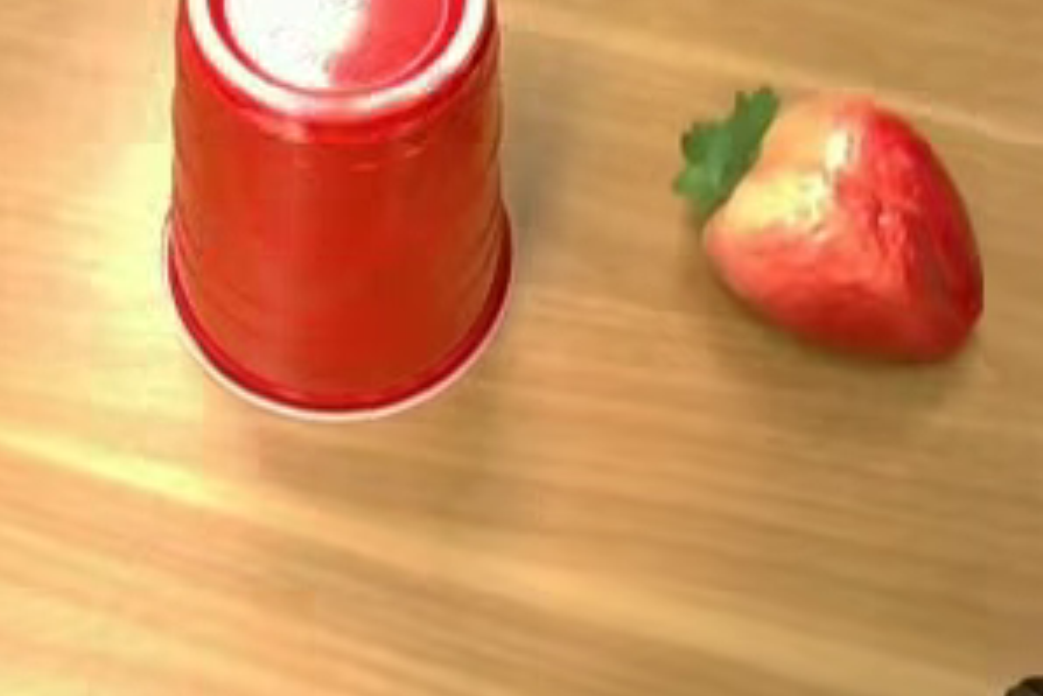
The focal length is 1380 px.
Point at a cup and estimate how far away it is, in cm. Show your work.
Pixel: (334, 222)
Edges: (176, 146), (498, 146)
Size in pixels = 498 − 176 = 322 px
Actual size ≈ 6.9 cm
Distance = focal length × actual size ÷ size in pixels = 1380 × 6.9 ÷ 322 = 29.6 cm
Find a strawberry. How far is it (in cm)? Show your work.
Pixel: (831, 215)
Edges: (699, 212), (970, 236)
Size in pixels = √((970 − 699)² + (236 − 212)²) = 272 px
Actual size ≈ 6.5 cm
Distance = focal length × actual size ÷ size in pixels = 1380 × 6.5 ÷ 272 = 33.0 cm
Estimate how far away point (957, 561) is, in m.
0.34
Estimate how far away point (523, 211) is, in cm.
37.6
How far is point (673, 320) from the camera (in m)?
0.36
